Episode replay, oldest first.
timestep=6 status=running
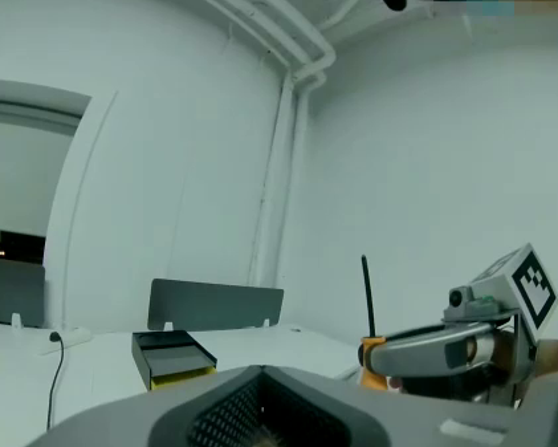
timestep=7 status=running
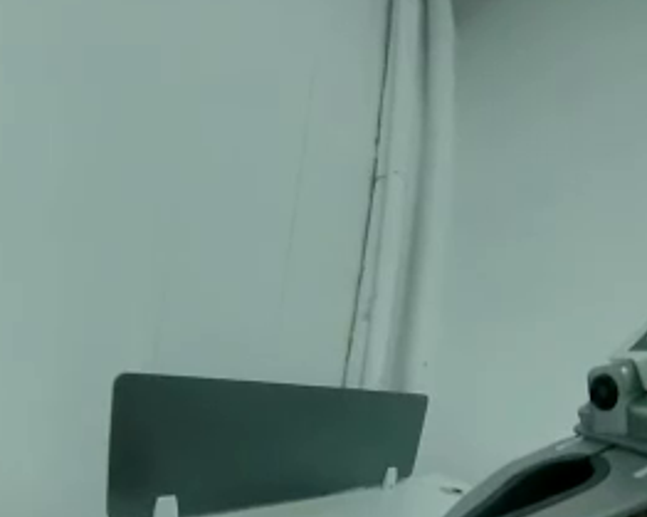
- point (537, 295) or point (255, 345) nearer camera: Point (255, 345)
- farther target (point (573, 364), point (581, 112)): Point (581, 112)
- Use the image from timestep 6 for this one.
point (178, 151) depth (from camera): 38.6 inches
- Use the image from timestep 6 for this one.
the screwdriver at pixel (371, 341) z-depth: 5.4 inches
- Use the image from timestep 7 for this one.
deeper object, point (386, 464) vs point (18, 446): Point (386, 464)
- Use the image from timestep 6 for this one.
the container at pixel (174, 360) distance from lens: 17.3 inches
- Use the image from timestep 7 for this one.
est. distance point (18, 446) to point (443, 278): 45.2 inches
